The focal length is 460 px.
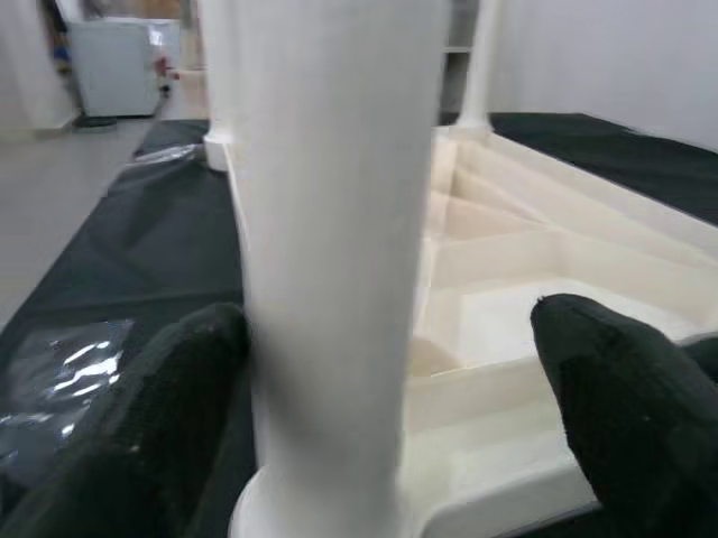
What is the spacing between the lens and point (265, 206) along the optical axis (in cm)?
7.7

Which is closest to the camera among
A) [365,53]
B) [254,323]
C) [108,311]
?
[365,53]

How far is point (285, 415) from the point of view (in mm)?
92

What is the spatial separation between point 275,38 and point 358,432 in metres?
0.07

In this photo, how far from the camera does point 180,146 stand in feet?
1.93

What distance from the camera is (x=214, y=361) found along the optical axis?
0.08 metres

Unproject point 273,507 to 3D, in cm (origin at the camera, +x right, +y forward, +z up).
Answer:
(-2.1, 10.5, -5.6)

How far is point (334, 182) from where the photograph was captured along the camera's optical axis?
0.228ft

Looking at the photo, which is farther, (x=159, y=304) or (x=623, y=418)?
(x=159, y=304)

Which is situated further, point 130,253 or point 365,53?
point 130,253

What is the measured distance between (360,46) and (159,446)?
0.200 ft

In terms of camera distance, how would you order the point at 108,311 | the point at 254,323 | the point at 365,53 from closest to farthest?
the point at 365,53 < the point at 254,323 < the point at 108,311

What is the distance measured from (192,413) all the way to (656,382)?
0.07m

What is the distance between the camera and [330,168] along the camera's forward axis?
6.9 cm

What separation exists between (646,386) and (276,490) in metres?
0.08

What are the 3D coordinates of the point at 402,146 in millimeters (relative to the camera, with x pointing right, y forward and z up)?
(6, 69, 18)

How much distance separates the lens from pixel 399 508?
117 millimetres

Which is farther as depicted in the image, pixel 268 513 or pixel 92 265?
pixel 92 265

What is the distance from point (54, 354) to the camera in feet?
0.81

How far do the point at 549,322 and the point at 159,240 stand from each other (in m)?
0.34

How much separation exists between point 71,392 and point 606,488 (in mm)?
240

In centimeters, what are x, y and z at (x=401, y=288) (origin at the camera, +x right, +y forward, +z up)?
(0.7, 8.1, -0.4)

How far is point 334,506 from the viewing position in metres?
0.10
